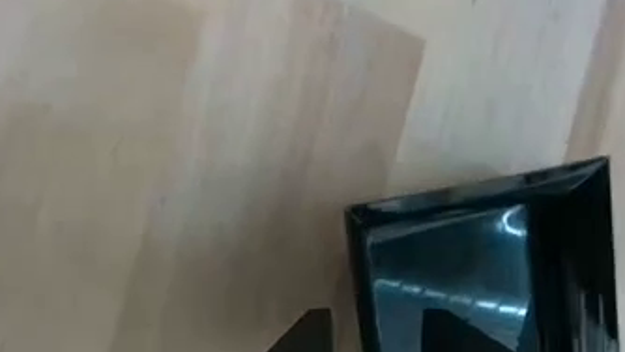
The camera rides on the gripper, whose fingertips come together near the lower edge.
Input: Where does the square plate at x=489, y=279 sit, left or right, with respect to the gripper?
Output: right
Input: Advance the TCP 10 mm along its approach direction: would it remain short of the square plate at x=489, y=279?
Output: yes
